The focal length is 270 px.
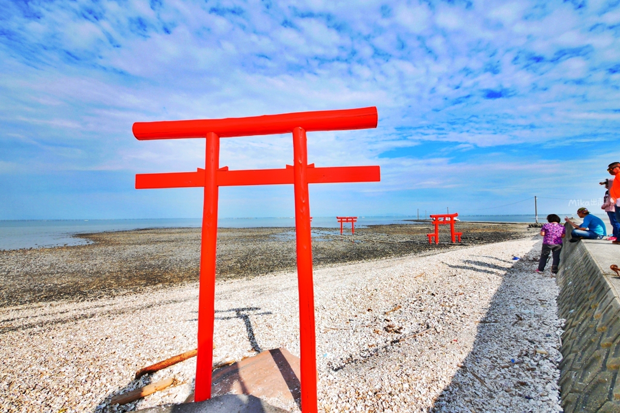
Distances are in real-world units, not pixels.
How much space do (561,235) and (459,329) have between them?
518cm

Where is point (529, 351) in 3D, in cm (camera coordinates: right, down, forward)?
(268, 178, 328)

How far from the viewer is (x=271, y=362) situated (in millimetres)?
3432

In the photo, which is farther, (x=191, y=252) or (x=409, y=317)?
(x=191, y=252)

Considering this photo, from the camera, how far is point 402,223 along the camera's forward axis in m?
59.2

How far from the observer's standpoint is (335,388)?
2967mm

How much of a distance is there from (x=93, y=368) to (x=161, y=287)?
18.0 feet

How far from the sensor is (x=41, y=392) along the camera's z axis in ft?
10.7

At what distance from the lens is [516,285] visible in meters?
6.25

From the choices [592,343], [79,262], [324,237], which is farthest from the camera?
[324,237]

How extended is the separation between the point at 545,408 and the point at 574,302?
2.26m

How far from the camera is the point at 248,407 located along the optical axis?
90.7 inches

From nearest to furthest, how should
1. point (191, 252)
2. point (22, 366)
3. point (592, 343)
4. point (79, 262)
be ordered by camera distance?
1. point (592, 343)
2. point (22, 366)
3. point (79, 262)
4. point (191, 252)

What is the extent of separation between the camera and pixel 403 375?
3066mm

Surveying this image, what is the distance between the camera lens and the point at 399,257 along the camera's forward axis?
44.5 feet

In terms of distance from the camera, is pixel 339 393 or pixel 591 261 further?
pixel 591 261

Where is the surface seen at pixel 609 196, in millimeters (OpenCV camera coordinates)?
(7908, -275, 7090)

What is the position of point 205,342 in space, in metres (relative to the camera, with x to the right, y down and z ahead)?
(-1.09, 1.42, 2.81)

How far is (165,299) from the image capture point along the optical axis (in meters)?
7.41

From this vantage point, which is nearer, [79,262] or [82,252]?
[79,262]

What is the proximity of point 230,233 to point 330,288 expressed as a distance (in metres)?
28.9

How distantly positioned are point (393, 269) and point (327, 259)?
16.8ft

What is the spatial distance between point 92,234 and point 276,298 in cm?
3795
